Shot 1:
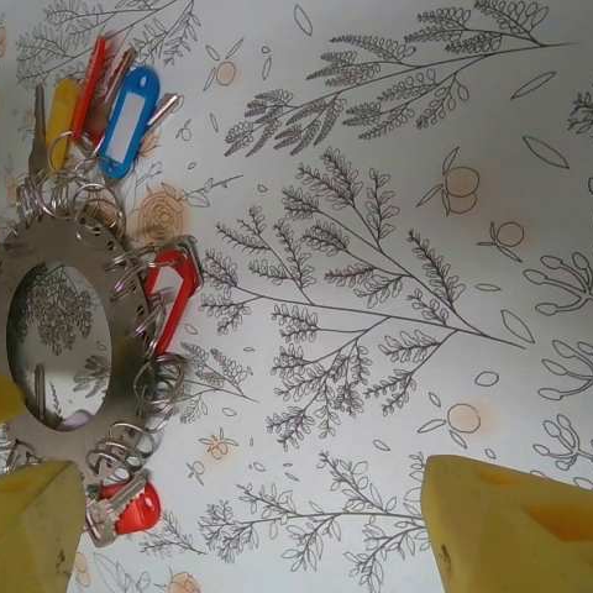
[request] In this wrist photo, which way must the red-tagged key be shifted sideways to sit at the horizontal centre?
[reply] right
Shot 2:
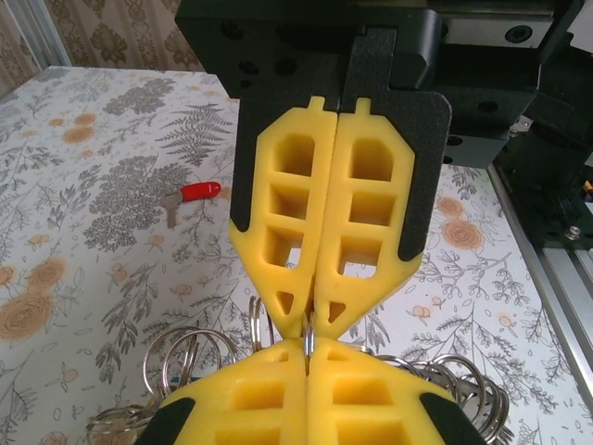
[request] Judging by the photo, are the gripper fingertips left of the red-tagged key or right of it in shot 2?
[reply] right
